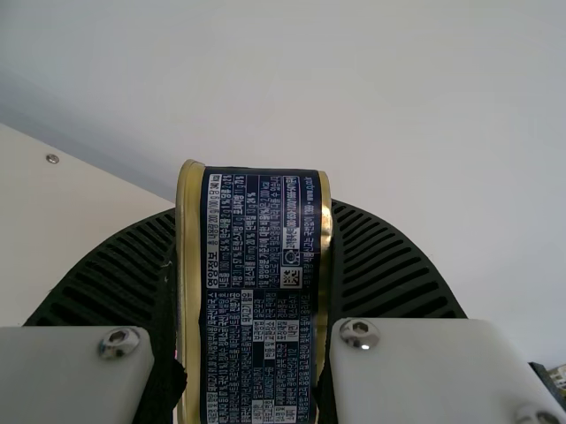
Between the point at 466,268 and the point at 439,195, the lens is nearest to the point at 439,195.
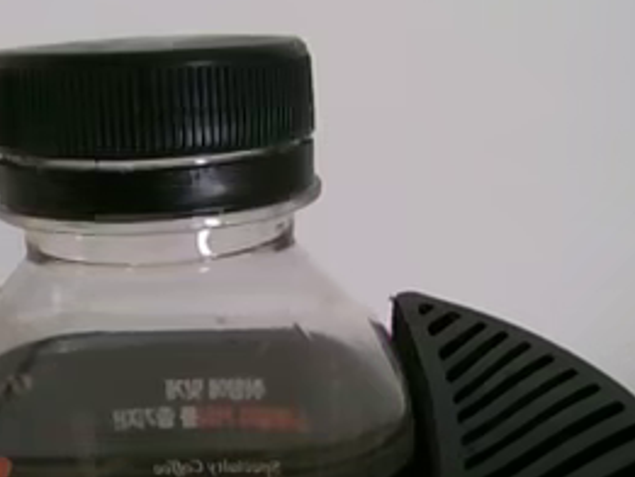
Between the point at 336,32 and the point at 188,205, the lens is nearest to the point at 188,205.
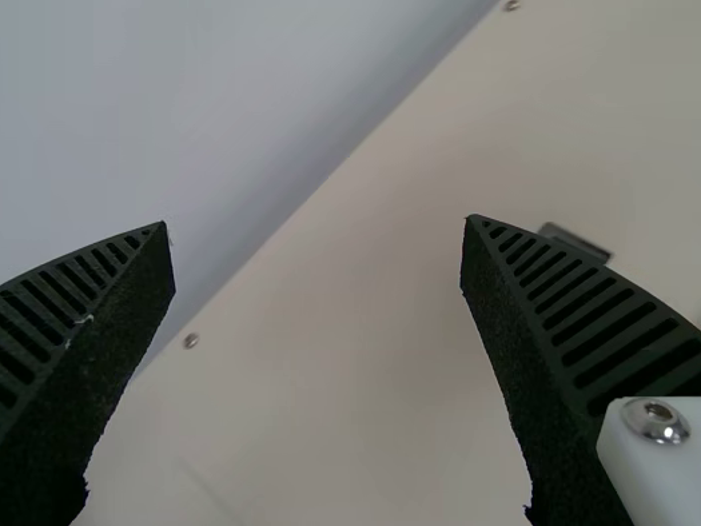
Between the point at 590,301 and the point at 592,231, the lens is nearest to the point at 590,301.
